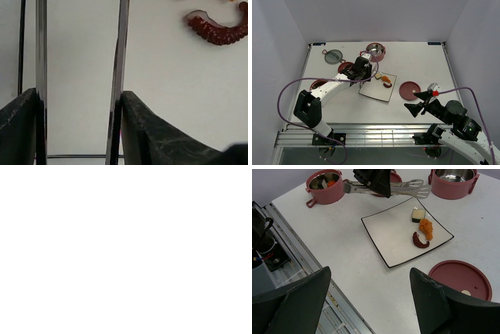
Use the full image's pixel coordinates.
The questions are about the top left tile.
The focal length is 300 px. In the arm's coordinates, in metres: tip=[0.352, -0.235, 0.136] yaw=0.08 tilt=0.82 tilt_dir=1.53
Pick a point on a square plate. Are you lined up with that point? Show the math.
Square plate: at (81, 67)
Where the gripper would land if it went straight down: (68, 72)
Gap right in the picture ≈ 0.010 m
Gap up in the picture ≈ 0.005 m
Picture right, in the arm's axes = (cos(yaw), sin(yaw)) = (cos(0.08), sin(0.08)) = (0.997, 0.080)
Picture up, in the arm's axes = (-sin(yaw), cos(yaw)) = (-0.080, 0.997)
Move = gap right × picture right + gap up × picture up = 0.010 × (0.997, 0.080) + 0.005 × (-0.080, 0.997) = (0.010, 0.006) m
New position = tip + move = (0.352, -0.235) + (0.010, 0.006) = (0.362, -0.229) m
Distance to move = √(0.010² + 0.006²) = 0.012 m
Lined up (within 0.02 m)? 0.012 < 0.02, so yes
